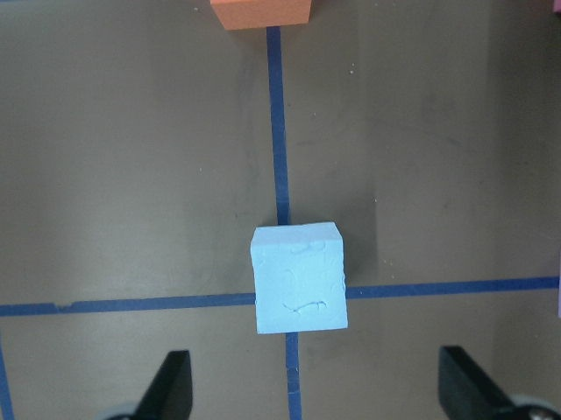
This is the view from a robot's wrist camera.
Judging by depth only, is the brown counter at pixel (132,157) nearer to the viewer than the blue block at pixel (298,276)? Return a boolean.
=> False
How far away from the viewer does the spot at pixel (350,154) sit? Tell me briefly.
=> Maybe 30.4 centimetres.
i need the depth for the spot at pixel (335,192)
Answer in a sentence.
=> I'd say 30.9 centimetres.
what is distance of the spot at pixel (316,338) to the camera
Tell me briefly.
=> 33.0 centimetres.
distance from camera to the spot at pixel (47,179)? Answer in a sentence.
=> The camera is 31.0 centimetres from the spot at pixel (47,179).
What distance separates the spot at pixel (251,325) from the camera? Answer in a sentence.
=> Its depth is about 32.9 centimetres.
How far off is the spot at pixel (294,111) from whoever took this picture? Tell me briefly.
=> Looks like 29.9 centimetres.
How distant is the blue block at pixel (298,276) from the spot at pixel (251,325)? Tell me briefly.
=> Looks like 9.4 centimetres.
